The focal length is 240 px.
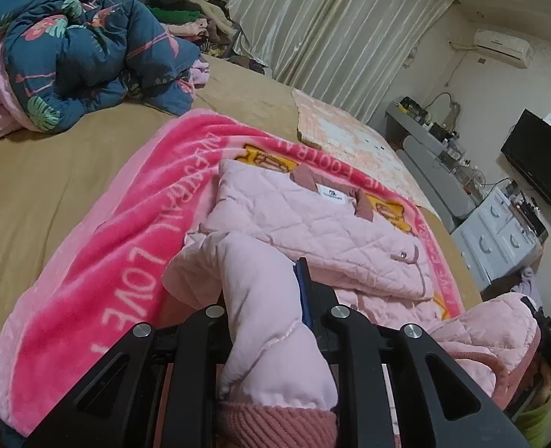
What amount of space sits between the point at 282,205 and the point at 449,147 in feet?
7.933

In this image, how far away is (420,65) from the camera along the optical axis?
6.794 ft

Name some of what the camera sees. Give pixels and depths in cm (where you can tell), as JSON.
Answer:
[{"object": "peach mat", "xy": [346, 133]}, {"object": "tan bed", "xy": [35, 179]}, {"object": "crumpled blue flowered quilt", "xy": [66, 55]}, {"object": "pink quilted jacket", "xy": [308, 218], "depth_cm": 39.5}, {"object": "TV", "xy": [544, 164]}, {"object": "bright pink blanket", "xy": [128, 210], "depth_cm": 32.4}]

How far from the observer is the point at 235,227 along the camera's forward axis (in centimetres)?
33.8

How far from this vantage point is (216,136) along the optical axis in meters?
0.575

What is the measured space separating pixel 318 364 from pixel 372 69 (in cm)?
302.0

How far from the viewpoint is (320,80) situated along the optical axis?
7.698ft

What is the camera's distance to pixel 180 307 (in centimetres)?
27.9

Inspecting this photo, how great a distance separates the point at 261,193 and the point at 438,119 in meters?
2.907

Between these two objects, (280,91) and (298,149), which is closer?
(298,149)

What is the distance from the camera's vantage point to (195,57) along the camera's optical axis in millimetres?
707

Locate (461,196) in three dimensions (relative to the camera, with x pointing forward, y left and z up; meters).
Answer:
(1.420, -1.430, 0.189)

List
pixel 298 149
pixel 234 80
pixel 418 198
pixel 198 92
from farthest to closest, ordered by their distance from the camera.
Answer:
pixel 234 80 → pixel 418 198 → pixel 198 92 → pixel 298 149

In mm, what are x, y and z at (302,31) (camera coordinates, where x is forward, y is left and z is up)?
(1897, -287, 2010)

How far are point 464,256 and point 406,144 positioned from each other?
1.370 metres

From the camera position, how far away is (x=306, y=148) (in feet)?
2.258

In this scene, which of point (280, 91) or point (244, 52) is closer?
point (280, 91)

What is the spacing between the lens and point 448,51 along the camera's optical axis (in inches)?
71.92
